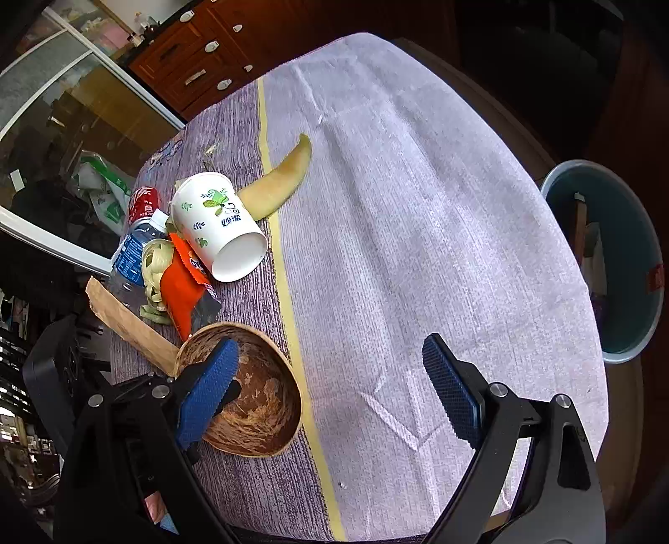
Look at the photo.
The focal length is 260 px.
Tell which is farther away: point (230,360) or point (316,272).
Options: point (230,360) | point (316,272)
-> point (316,272)
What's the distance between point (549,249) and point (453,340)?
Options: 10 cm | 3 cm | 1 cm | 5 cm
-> 10 cm
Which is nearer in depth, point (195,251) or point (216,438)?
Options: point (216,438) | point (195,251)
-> point (216,438)
